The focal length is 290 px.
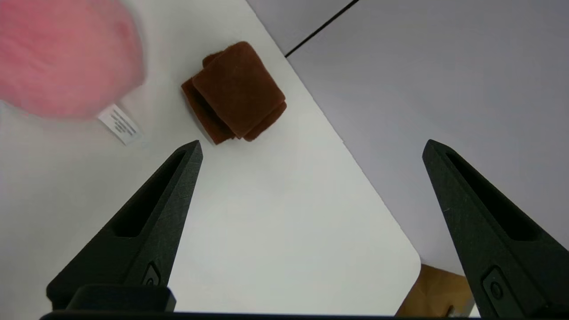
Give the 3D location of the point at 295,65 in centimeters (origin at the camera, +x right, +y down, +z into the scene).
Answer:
(1.1, -12.5, 37.3)

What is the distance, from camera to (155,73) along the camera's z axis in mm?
305

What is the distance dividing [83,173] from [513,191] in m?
0.402

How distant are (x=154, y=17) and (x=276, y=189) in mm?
237

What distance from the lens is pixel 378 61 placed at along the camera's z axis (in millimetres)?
274

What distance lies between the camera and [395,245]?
18.27 inches

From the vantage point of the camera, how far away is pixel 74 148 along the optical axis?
0.267 m

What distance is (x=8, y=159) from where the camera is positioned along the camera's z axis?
24.4cm

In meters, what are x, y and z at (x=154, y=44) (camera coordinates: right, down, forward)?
(-0.141, -0.125, 0.305)

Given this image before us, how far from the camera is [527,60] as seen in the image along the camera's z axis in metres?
0.189

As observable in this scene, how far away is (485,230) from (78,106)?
0.271 metres

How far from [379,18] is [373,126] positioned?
130 mm

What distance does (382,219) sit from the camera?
1.484 ft

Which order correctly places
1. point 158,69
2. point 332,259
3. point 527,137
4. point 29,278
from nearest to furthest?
point 527,137 → point 29,278 → point 158,69 → point 332,259

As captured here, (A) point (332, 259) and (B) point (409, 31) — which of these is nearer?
(B) point (409, 31)

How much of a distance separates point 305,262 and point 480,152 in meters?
0.240

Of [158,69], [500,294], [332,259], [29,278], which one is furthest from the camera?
[332,259]

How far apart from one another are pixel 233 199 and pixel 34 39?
0.220m

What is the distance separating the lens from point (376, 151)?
374mm

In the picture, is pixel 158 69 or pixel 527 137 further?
pixel 158 69

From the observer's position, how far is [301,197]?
15.11 inches

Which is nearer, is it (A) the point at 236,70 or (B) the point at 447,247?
(A) the point at 236,70

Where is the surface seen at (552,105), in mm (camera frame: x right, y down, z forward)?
(183, -39, 197)
